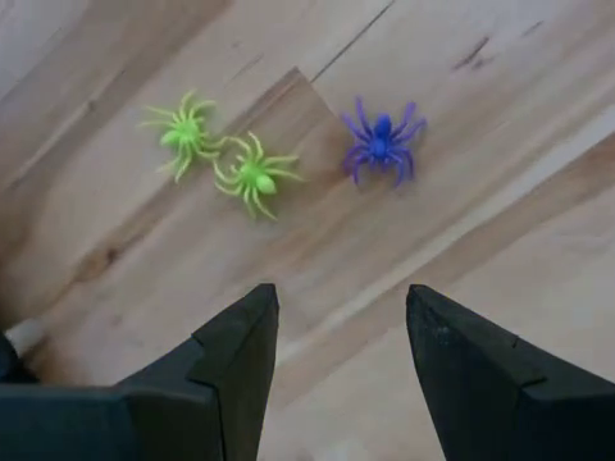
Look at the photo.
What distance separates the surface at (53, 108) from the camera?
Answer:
~17 centimetres
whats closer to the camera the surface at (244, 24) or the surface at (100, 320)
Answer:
the surface at (244, 24)
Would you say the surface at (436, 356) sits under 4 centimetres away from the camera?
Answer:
no
